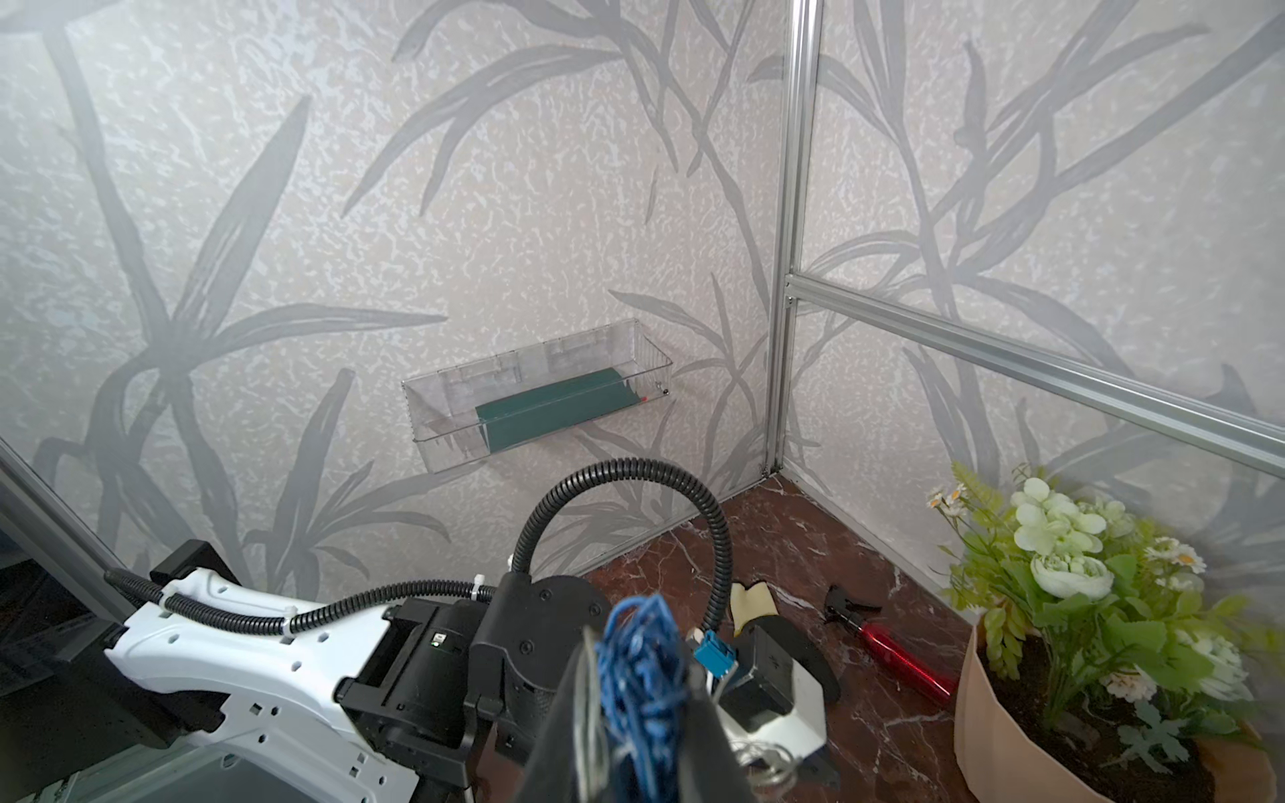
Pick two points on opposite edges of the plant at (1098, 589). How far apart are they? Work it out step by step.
Real size ~ 16.6 cm
Edges: (1046, 683), (1138, 518)
Size in pixels = sqrt((1138 - 1046)**2 + (683 - 518)**2) = 189 px
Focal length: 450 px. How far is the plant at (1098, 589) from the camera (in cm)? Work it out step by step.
Distance = focal length * real size / size in pixels = 450 * 16.6 / 189 = 39.5 cm
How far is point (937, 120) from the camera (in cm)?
54.3
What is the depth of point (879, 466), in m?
0.78
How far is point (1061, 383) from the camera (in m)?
0.48
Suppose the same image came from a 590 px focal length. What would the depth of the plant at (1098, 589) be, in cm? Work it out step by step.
Distance = focal length * real size / size in pixels = 590 * 16.6 / 189 = 51.8 cm
